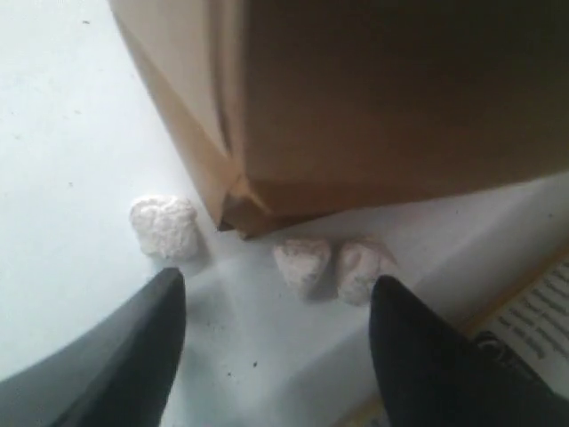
<question>is the point at (452, 404) more distant from the lens than the point at (534, 231)
Return a boolean.</question>
<answer>False</answer>
<question>Looking from the camera, how much further away is the point at (523, 193) than the point at (74, 311)?</question>
<answer>It's 2.5 cm farther away.</answer>
<question>Quick check: how far is the point at (14, 242) from the point at (534, 231)?</question>
<answer>Estimated: 16.2 cm.</answer>
<question>What's the distance from my viewpoint to the point at (14, 242)?</question>
<answer>I'd say 12.8 cm.</answer>
<question>how far away is the point at (34, 180) from the camera in this shot</question>
<answer>It's about 13.3 cm away.</answer>
<question>Tell me how far it is between the point at (74, 311) and the point at (34, 180).</question>
<answer>About 4.2 cm.</answer>
<question>How far does the camera sit from the point at (317, 369)?</question>
<answer>Looks like 12.9 cm.</answer>
